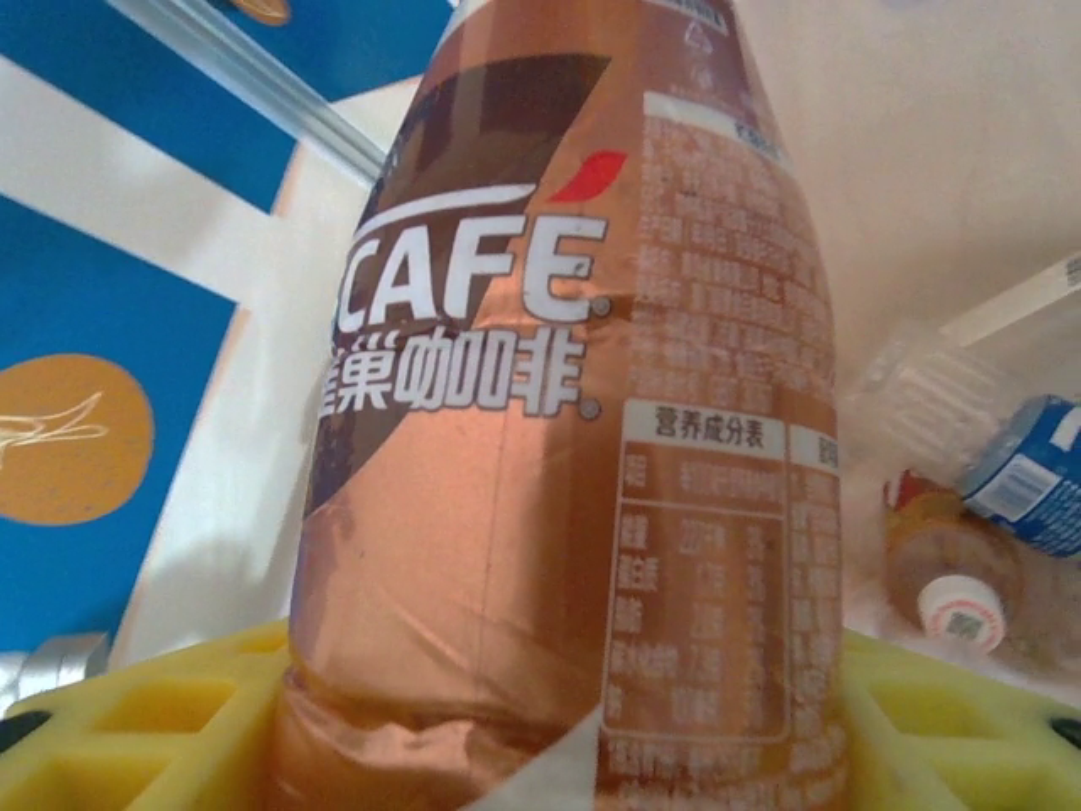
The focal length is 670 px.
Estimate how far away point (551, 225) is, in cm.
6.5
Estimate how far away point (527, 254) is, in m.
0.065
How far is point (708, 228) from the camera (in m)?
0.067
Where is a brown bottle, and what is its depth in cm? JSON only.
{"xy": [558, 440], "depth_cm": 5.9}
